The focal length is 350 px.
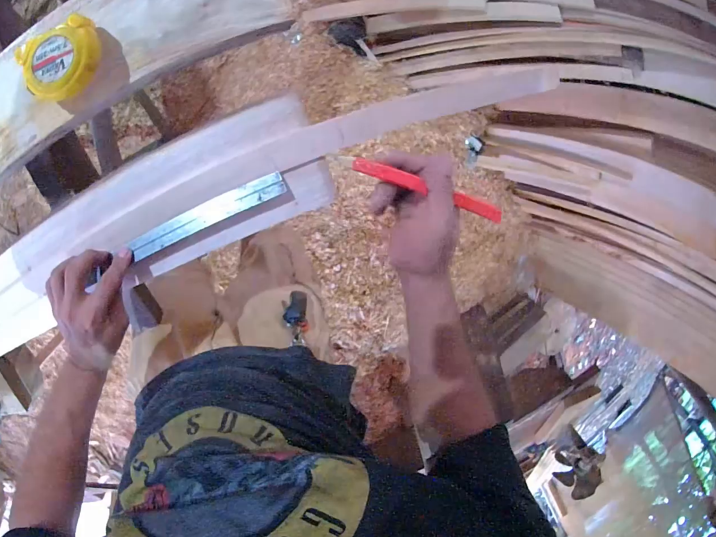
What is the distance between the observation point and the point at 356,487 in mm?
213

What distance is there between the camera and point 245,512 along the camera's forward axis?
18.5 centimetres

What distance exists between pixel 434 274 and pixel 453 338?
7.9 cm

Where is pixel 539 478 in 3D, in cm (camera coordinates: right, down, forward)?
(201.2, 203.8, 276.2)

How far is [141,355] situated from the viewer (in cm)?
49.9

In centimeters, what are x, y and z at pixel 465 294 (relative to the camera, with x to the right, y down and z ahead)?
(48.0, 10.7, 149.8)

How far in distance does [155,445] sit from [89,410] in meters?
0.123

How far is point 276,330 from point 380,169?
0.324 m

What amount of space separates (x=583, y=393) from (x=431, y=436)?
1.552m

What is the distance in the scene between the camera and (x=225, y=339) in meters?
0.501

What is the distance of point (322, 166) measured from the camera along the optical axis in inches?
14.71

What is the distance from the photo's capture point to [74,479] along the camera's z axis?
0.234 metres

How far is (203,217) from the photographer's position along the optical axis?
0.340 meters

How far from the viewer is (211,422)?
10.58 inches

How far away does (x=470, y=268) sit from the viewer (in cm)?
146.8

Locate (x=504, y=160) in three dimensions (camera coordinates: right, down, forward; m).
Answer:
(0.606, -0.435, 1.284)
